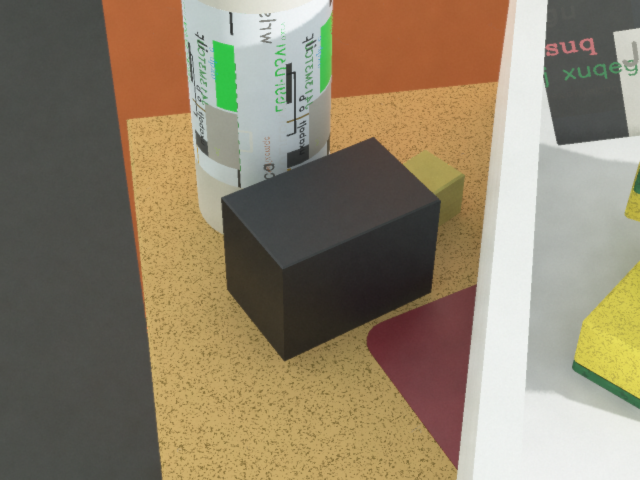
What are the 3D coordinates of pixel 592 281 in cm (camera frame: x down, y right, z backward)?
(2.2, 14.7, -63.8)

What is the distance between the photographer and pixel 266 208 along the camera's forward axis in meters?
0.58

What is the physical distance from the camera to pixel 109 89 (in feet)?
5.99

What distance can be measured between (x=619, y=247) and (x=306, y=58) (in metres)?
0.21

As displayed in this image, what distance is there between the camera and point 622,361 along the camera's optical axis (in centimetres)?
56.4

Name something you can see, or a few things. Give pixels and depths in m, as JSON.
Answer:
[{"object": "box", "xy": [329, 246], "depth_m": 0.563}]

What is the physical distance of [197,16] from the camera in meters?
0.57

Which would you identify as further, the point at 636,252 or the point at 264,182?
the point at 636,252

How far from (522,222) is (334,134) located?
12.59 inches

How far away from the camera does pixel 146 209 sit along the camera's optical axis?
68.1 centimetres

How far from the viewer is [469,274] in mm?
645

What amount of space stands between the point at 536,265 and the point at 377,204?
0.373 feet

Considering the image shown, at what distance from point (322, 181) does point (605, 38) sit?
15.4 cm

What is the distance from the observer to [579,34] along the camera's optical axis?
55.3 centimetres

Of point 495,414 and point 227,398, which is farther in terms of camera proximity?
point 227,398

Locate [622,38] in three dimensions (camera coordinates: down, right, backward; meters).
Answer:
(-0.094, 0.141, -0.551)

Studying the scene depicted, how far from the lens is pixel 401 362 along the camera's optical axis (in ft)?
1.96

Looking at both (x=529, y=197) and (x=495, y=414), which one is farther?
(x=529, y=197)
